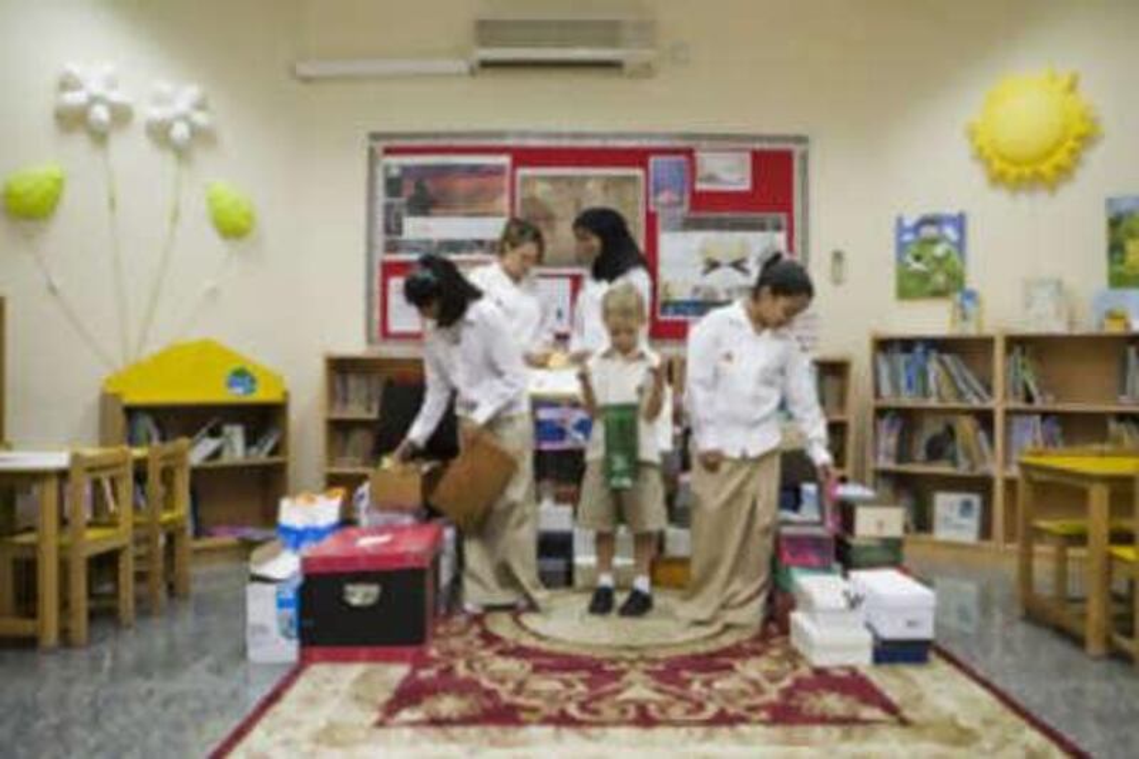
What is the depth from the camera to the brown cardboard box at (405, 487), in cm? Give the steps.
Edges: (369, 479), (438, 479)
Physical size parallel to the image plane ≈ 28.4 cm
Apparent size = 438 - 369 = 69 px
Focal length ≈ 1010 px
Depth = focal length · physical size / apparent size = 1010 · 28.4 / 69 = 415.7 cm
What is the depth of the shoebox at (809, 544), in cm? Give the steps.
Edges: (776, 547), (835, 547)
Physical size parallel to the image plane ≈ 22.4 cm
Apparent size = 835 - 776 = 59 px
Depth = focal length · physical size / apparent size = 1010 · 22.4 / 59 = 383.5 cm
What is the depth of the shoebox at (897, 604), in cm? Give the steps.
Edges: (860, 606), (936, 606)
Physical size parallel to the image plane ≈ 25.6 cm
Apparent size = 936 - 860 = 76 px
Depth = focal length · physical size / apparent size = 1010 · 25.6 / 76 = 340.2 cm
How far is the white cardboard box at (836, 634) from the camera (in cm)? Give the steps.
Edges: (789, 638), (873, 638)
Physical size parallel to the image plane ≈ 27.9 cm
Apparent size = 873 - 789 = 84 px
Depth = focal length · physical size / apparent size = 1010 · 27.9 / 84 = 335.5 cm
